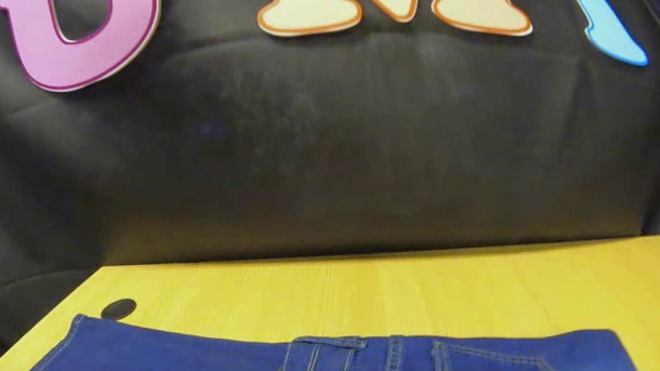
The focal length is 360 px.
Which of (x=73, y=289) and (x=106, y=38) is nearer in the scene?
(x=106, y=38)

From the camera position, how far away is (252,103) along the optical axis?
0.42m

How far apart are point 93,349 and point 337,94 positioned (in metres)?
0.44

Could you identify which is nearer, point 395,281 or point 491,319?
point 491,319

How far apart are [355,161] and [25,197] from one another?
1.834 ft

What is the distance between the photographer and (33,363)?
252 millimetres

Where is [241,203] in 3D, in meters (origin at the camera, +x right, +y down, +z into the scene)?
(-0.120, 0.027, 0.465)

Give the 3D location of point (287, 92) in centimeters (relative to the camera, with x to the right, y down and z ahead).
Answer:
(-4.7, -13.2, 41.8)

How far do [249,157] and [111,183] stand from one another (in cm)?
22.1

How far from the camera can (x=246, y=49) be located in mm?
399

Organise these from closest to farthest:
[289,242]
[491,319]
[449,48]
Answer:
[491,319] → [449,48] → [289,242]

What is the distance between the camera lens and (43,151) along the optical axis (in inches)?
16.53

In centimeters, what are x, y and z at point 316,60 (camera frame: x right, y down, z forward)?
(-0.9, -17.7, 40.5)

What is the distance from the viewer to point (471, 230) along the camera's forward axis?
0.47 m

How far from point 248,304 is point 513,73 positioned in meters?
0.49

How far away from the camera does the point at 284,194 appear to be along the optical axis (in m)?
0.46

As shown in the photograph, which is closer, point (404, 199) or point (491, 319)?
point (491, 319)

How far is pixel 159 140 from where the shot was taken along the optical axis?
433 mm

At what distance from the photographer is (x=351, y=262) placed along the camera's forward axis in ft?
1.56

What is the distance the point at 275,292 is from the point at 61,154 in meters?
0.41

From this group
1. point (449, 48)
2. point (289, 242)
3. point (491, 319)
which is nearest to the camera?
point (491, 319)

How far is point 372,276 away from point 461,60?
342mm

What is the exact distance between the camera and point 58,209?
1.512ft
